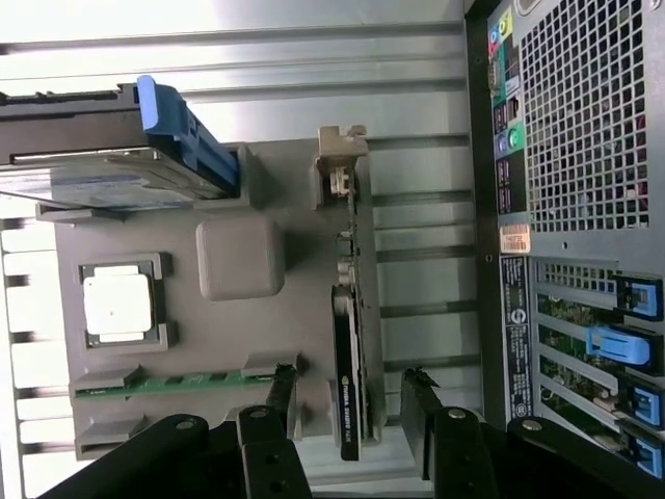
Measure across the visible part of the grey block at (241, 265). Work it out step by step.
True size ≈ 3.1 cm
Endpoints: (237, 212), (244, 298)
Size in the image = √((244 − 237)² + (298 − 212)²) = 86 px
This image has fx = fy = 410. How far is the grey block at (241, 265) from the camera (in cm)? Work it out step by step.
Depth = focal length × true size / size in the image = 410 × 3.1 / 86 = 14.8 cm
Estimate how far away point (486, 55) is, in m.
0.27
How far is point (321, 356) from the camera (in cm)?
28.7
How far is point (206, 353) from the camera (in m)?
0.28
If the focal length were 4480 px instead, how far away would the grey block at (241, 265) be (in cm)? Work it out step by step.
Depth = focal length × true size / size in the image = 4480 × 3.1 / 86 = 161.5 cm
